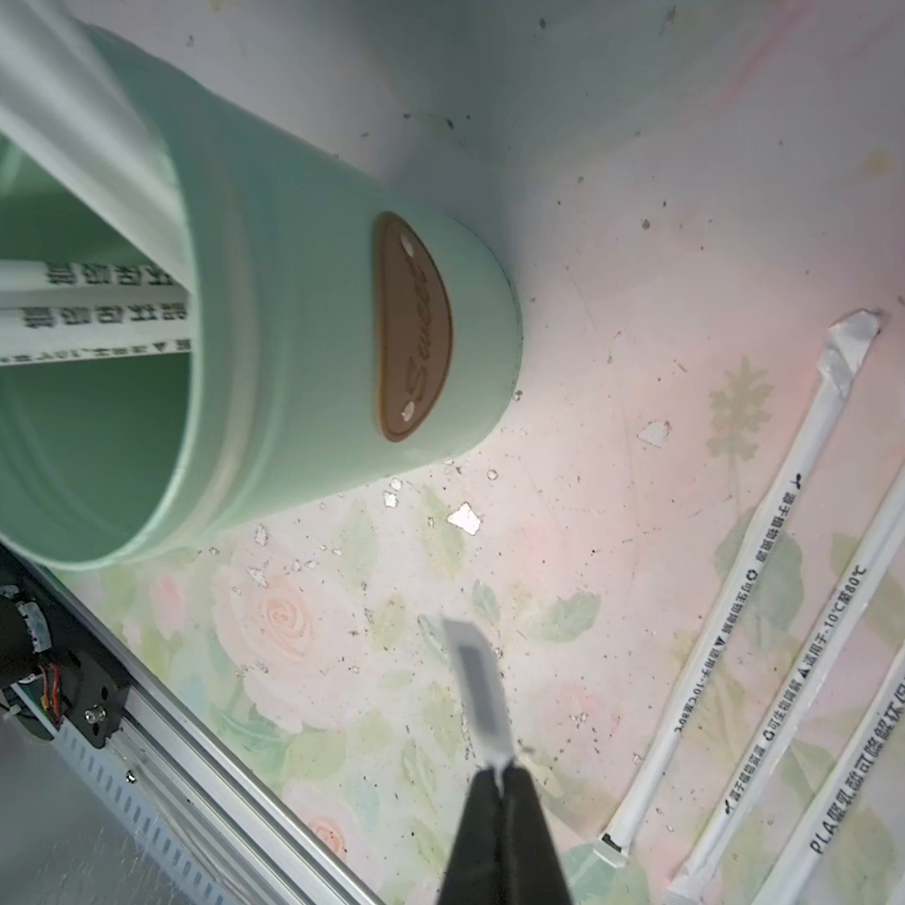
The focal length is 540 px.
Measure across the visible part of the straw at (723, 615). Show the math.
Real size ~ 24.3 cm
Endpoints: (610, 864), (862, 311)
Apparent size = sqrt((862 - 610)**2 + (864 - 311)**2) = 608 px
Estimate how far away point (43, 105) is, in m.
0.083
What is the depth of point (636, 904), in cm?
25.7
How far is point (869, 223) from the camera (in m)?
0.181
